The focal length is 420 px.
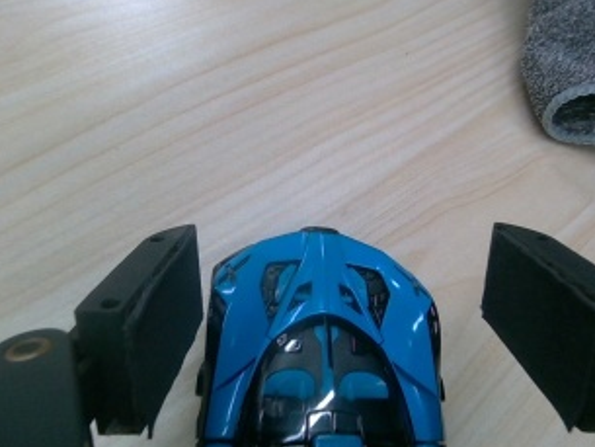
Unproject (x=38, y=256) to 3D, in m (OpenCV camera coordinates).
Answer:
(-0.084, 0.011, 0.136)

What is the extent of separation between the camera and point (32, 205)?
0.143m

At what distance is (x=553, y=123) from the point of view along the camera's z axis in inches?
7.32

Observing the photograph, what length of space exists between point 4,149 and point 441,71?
0.613ft

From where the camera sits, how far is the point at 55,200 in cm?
14.5

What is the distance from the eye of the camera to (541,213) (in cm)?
17.6

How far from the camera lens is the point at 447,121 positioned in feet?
0.620

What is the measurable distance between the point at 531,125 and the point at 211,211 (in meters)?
0.154

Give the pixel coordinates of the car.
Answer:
(324, 350)

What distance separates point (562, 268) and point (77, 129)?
0.160 m

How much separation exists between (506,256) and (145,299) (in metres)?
0.067

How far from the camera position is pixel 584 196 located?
0.184m

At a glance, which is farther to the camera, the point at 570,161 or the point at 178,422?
the point at 570,161

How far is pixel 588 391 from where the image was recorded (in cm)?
6.6

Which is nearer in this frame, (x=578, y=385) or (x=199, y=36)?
(x=578, y=385)

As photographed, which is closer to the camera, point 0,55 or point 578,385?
point 578,385

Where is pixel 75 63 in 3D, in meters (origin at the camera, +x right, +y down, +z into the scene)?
(-0.089, -0.064, 0.169)

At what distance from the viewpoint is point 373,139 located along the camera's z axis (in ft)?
0.584
